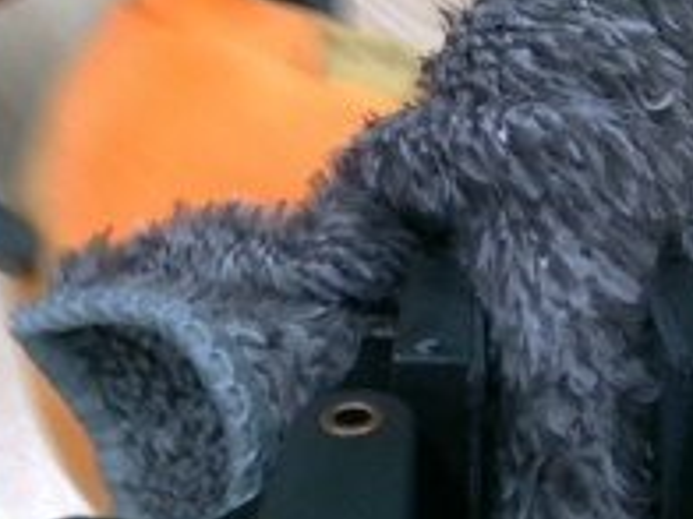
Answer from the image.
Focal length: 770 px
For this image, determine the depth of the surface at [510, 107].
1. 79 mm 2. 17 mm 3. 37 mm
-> 1. 79 mm
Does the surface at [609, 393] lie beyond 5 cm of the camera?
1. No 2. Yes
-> 2. Yes
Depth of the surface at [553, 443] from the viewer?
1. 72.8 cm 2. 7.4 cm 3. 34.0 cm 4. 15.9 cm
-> 2. 7.4 cm
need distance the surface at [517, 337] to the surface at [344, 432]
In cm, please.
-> 2.1 cm.
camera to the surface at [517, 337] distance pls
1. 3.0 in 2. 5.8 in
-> 1. 3.0 in
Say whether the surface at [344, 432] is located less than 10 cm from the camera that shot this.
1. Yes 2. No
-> 1. Yes
